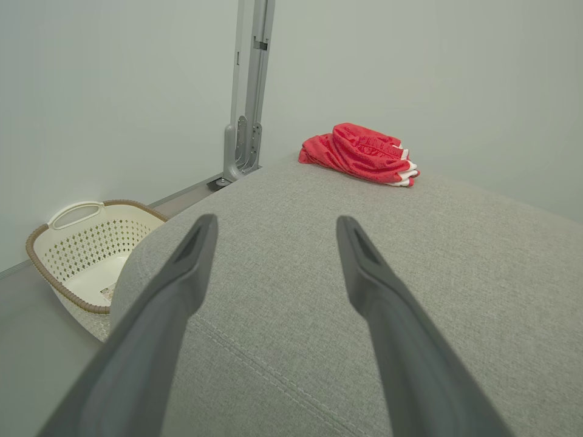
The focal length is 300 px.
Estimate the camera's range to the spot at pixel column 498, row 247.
0.35 m
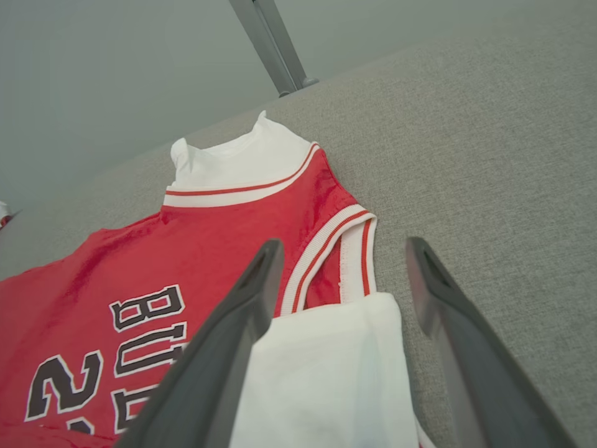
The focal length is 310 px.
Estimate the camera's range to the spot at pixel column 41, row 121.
0.75 m
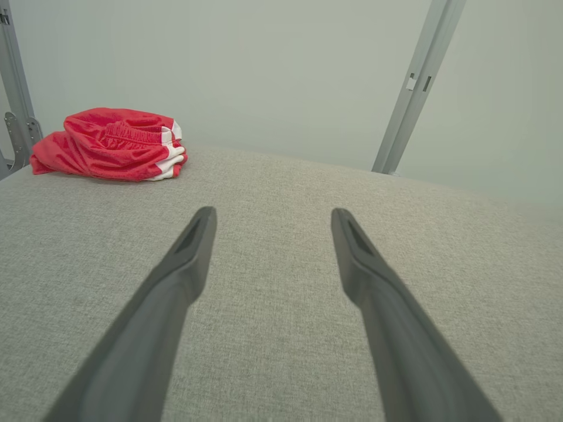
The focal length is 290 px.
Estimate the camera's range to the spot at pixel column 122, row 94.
0.70 m
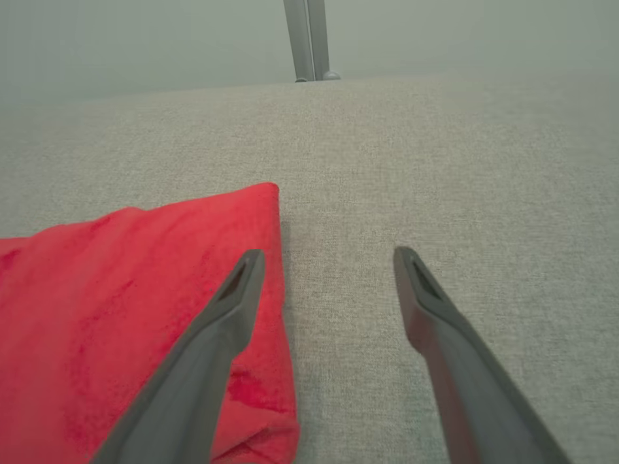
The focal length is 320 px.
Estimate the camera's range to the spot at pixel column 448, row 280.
0.19 m
